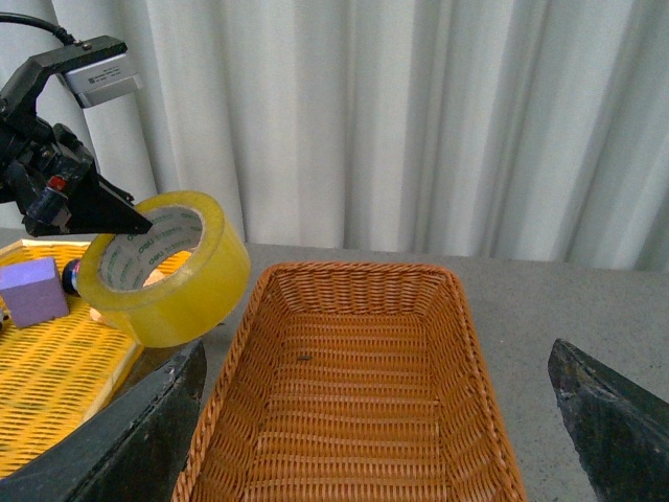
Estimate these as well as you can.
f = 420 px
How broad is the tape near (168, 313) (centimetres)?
About 10.5 cm.
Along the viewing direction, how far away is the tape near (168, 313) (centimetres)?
About 27.6 cm.
